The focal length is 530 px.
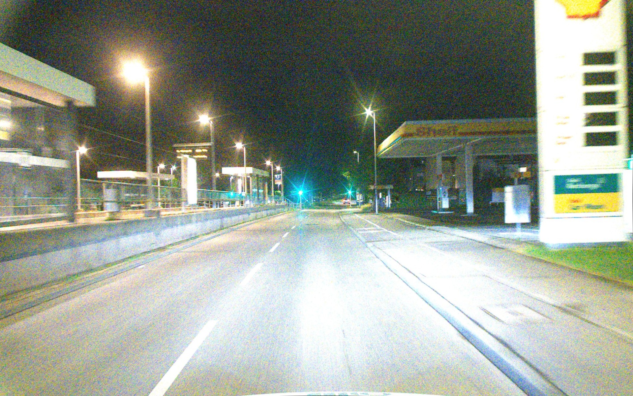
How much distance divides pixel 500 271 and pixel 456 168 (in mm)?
62327

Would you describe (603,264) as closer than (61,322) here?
No

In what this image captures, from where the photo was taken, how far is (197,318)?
6.90 m

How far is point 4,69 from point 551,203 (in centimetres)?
1044

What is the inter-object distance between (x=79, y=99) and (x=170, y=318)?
6036 millimetres

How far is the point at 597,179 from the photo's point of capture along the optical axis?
11252 mm

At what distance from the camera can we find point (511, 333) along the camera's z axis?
550 cm

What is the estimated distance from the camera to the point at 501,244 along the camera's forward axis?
45.1ft

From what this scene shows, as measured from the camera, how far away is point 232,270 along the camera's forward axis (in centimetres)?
1169

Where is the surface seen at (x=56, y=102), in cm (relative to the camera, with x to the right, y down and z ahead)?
(-543, -179, 1092)

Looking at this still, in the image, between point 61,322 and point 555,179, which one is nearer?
point 61,322

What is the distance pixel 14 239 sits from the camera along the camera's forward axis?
8138 millimetres

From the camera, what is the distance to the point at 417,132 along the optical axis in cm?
3192

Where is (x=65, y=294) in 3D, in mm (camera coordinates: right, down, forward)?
(-4916, 1818, 10217)

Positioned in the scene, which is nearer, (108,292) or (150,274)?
(108,292)

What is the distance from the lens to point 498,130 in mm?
31930

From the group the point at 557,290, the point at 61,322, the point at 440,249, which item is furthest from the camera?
the point at 440,249

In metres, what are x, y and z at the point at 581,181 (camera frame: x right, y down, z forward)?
(5.49, -0.27, 11.27)

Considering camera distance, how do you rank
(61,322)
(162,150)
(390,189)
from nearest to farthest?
(61,322), (390,189), (162,150)

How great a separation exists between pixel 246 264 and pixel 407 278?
4.67 metres

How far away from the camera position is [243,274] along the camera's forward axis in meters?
11.0

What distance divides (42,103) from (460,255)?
9.48 metres

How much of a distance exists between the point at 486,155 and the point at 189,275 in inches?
1685
